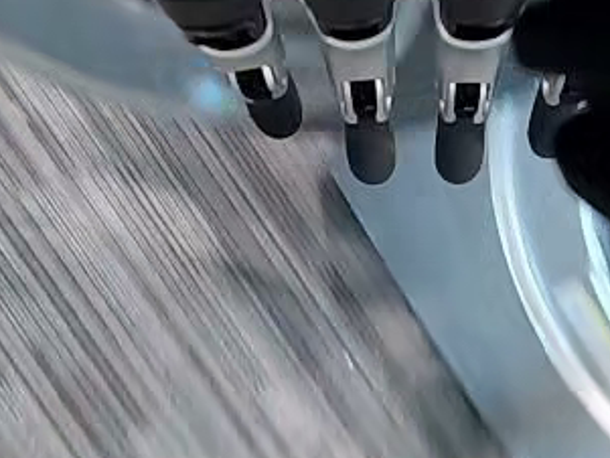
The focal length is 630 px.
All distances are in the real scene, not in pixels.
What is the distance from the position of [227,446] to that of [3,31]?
391 mm

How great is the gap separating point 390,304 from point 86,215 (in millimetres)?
288

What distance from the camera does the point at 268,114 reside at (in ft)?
0.571

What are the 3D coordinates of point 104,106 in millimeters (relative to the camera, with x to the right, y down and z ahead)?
(-176, -110, 633)

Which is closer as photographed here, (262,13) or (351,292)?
(262,13)

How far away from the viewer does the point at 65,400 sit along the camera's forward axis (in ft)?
1.817

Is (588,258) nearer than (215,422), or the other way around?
(588,258)

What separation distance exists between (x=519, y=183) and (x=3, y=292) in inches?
16.55

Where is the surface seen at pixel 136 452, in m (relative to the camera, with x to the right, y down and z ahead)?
(-0.135, 0.186, 0.552)

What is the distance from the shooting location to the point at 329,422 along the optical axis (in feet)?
1.943

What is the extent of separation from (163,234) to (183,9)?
0.511 m

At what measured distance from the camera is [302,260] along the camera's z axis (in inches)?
24.94

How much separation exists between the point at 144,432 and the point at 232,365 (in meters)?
0.087

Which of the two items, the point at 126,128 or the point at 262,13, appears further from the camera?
the point at 126,128

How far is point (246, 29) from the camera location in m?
0.132

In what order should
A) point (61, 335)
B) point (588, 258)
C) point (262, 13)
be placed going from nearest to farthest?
1. point (262, 13)
2. point (588, 258)
3. point (61, 335)

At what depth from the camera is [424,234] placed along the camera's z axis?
54.8cm

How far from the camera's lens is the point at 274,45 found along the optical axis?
0.146 metres

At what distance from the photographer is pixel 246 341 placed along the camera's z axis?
0.596 metres

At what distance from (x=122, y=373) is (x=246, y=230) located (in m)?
0.166

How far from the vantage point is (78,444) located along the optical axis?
0.546 metres

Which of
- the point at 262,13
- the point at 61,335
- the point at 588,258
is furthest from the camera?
the point at 61,335

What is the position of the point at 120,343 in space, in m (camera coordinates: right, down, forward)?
(-0.152, 0.098, 0.574)
